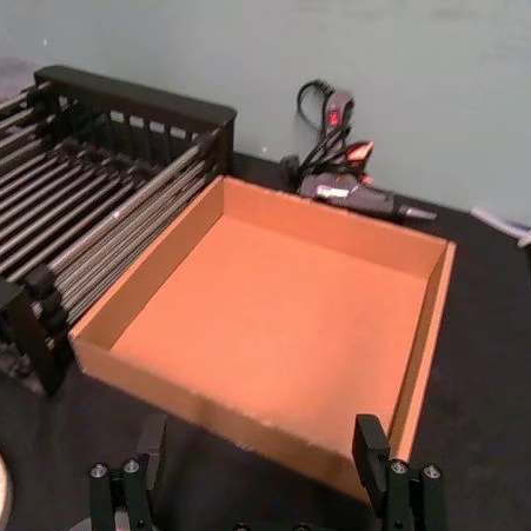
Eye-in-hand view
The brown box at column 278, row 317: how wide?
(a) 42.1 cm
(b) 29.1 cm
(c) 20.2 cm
(c)
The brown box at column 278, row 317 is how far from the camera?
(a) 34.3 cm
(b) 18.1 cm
(a)
